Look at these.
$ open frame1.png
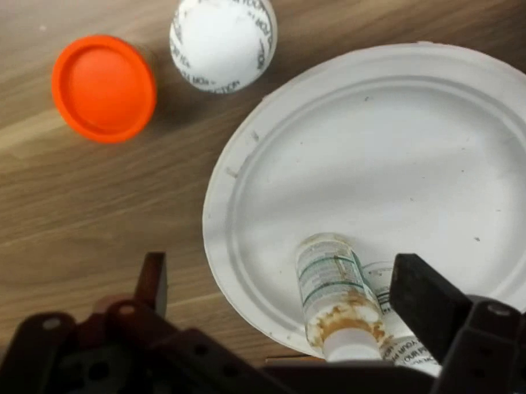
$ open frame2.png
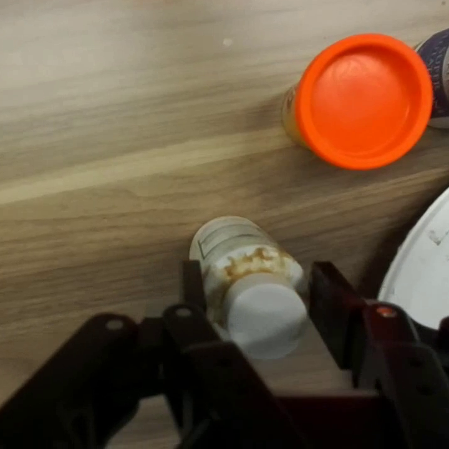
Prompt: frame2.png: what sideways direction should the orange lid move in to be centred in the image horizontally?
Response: Left

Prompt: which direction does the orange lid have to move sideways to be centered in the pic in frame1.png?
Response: Right

